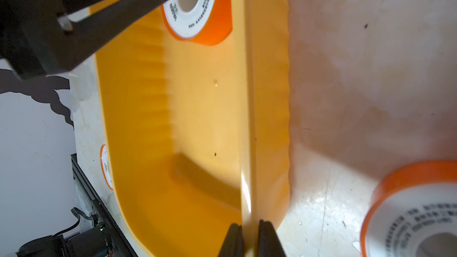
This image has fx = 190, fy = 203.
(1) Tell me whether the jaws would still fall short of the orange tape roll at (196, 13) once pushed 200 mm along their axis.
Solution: no
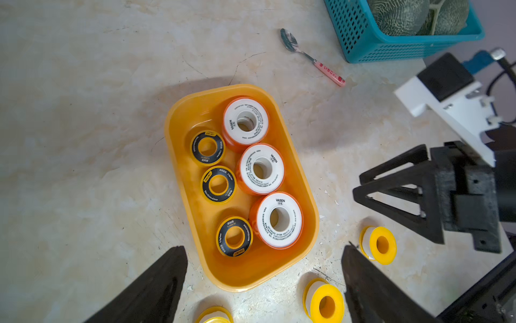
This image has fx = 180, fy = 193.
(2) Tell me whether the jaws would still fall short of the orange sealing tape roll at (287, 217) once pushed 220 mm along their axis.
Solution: no
